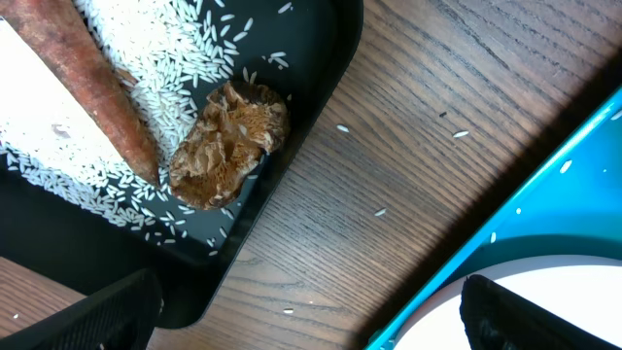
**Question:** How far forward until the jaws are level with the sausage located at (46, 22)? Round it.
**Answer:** 3 inches

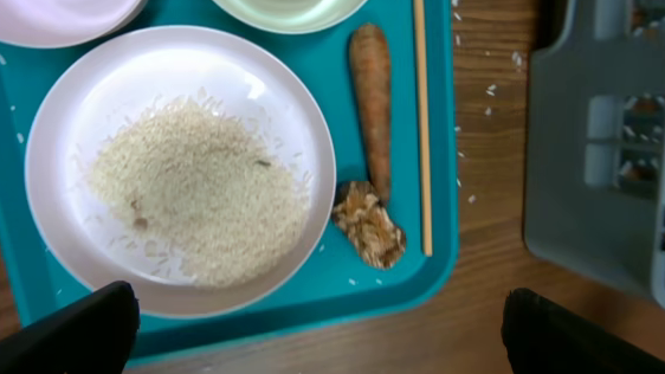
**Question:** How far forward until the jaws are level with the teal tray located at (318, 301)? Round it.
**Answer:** 6 inches

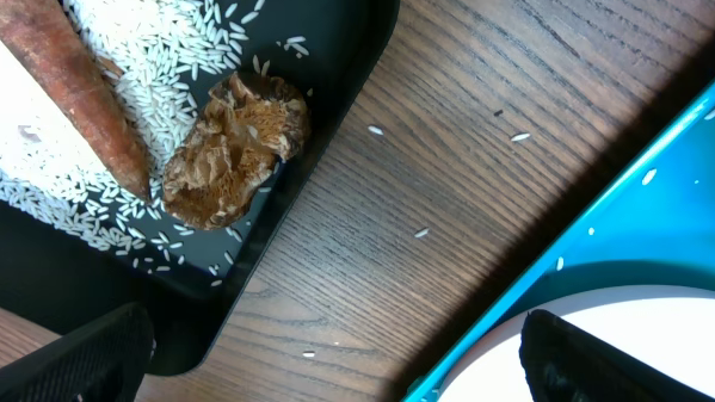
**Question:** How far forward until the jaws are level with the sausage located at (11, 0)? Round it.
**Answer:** 3 inches

